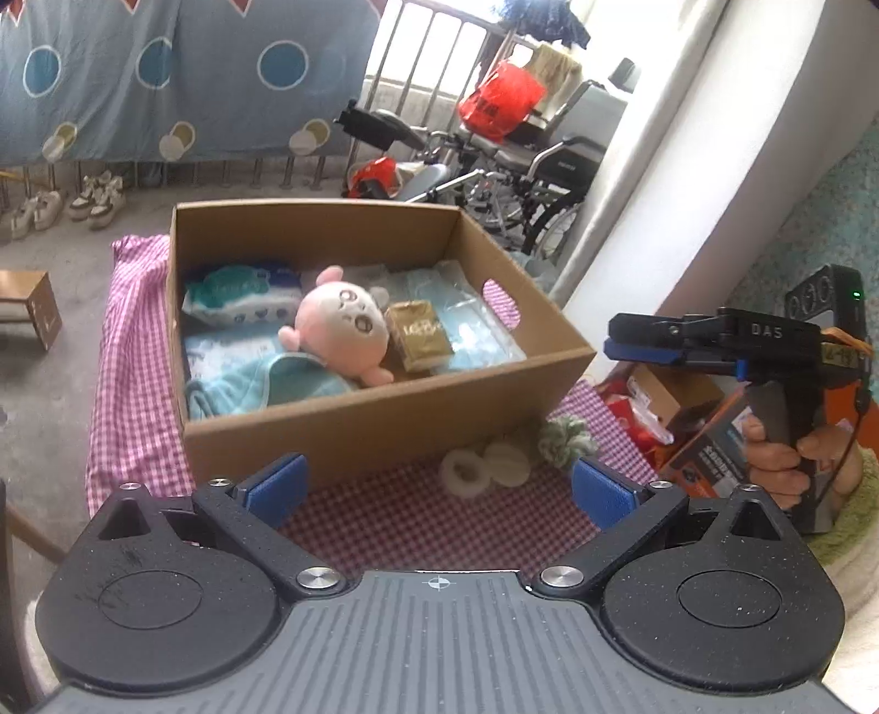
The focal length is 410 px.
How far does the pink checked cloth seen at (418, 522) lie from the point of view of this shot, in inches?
Approximately 12.7 inches
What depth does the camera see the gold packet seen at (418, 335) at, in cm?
Approximately 41.4 centimetres
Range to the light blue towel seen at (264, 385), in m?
Approximately 0.310 metres
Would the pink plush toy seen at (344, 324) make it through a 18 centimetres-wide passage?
Yes
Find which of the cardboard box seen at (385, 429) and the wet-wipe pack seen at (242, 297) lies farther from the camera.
The wet-wipe pack
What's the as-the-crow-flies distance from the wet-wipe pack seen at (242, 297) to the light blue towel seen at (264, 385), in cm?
Approximately 11.3 centimetres
